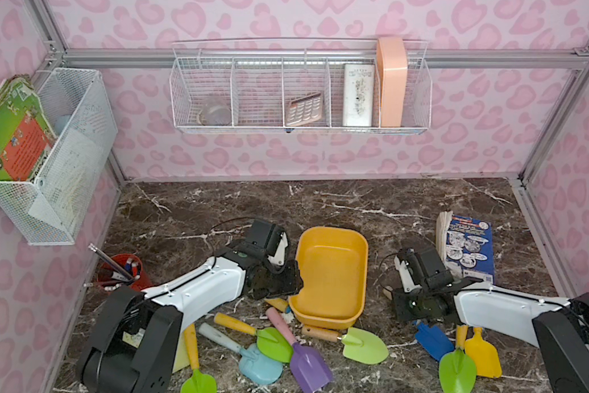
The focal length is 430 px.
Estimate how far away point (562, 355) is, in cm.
47.3
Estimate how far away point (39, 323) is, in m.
0.916
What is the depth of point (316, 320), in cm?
89.5
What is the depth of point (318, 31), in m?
0.951
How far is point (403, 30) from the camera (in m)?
0.951
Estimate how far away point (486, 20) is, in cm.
93.2
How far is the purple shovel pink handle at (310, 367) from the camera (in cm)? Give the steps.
Opposite edges: (299, 345), (321, 389)
Physical size ≈ 9.5 cm
Size in pixels = √((321 − 299)² + (389 − 345)²) = 49 px
Distance from the camera = focal length × physical size ÷ size in pixels = 430 × 9.5 ÷ 49 = 83.4 cm
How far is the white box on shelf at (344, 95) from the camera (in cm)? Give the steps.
Opposite edges: (343, 127), (344, 63)
Physical size ≈ 13.7 cm
Size in pixels = √((344 − 343)² + (127 − 63)²) = 64 px
Distance from the camera = focal length × physical size ÷ size in pixels = 430 × 13.7 ÷ 64 = 92.0 cm
